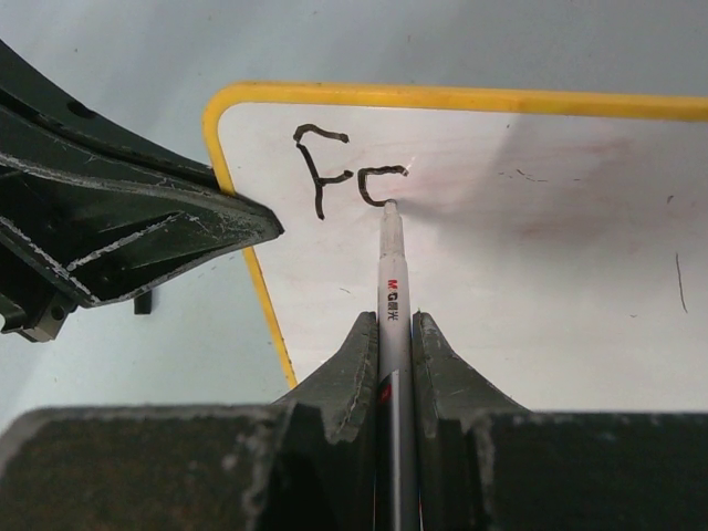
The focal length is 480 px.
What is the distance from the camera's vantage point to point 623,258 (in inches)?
6.93

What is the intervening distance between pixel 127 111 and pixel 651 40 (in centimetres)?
39.1

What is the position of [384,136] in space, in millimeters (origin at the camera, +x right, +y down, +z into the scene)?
(10, -43, 159)

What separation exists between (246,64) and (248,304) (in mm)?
184

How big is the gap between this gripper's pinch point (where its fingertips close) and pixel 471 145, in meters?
0.064

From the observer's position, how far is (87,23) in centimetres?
41.3

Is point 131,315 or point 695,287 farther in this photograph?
point 131,315

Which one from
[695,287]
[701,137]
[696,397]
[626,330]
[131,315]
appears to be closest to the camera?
[701,137]

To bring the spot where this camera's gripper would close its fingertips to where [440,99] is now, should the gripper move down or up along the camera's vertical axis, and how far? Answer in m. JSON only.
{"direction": "up", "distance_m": 0.069}

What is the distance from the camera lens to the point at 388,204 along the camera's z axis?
0.175 metres

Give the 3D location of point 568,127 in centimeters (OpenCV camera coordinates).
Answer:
(6.8, -4.4, 14.5)

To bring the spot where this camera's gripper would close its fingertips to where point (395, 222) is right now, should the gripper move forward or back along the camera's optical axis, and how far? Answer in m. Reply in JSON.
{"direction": "forward", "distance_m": 0.020}

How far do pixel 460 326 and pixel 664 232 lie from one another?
0.093 metres

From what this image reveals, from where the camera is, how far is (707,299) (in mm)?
181

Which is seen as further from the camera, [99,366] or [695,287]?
[99,366]

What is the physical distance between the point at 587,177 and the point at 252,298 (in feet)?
0.815

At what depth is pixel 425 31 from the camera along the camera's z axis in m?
0.344

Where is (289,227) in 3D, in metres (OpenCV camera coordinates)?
(-0.026, -0.016, 0.197)

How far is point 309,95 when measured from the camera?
0.503 ft

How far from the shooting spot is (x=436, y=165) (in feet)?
0.537

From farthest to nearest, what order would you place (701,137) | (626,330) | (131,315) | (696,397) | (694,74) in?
1. (131,315)
2. (694,74)
3. (696,397)
4. (626,330)
5. (701,137)

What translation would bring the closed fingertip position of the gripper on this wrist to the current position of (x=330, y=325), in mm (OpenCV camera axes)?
(-25, 12, 86)

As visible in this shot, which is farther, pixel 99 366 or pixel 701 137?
pixel 99 366

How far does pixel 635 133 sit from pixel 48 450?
6.34 inches

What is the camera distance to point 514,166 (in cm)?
15.9

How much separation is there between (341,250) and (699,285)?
14.6 cm

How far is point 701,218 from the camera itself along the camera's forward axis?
15.5 centimetres
